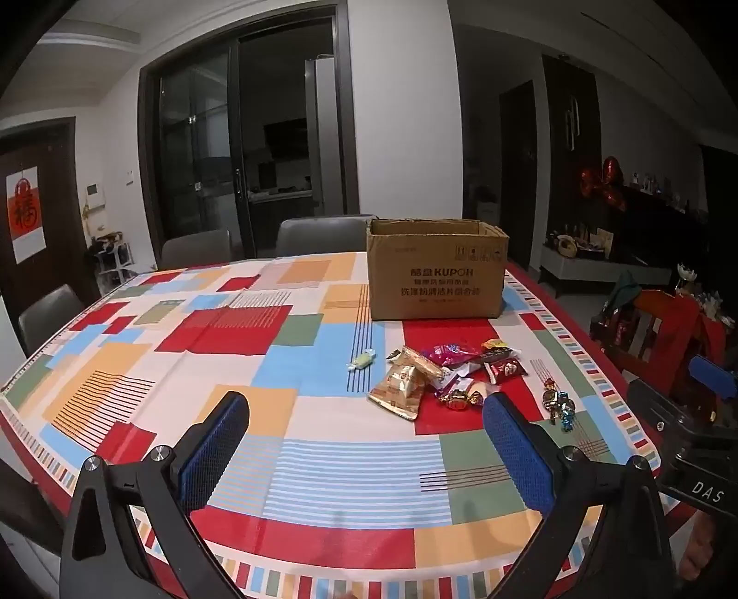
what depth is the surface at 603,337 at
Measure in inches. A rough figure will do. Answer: approx. 20 inches
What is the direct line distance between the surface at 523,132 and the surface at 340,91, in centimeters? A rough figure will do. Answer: approx. 227 centimeters
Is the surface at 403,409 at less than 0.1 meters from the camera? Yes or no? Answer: no
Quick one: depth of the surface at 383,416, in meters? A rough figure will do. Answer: approx. 0.31 meters
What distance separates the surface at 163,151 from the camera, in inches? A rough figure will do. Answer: approx. 56 inches
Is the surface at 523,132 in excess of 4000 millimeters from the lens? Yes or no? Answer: no
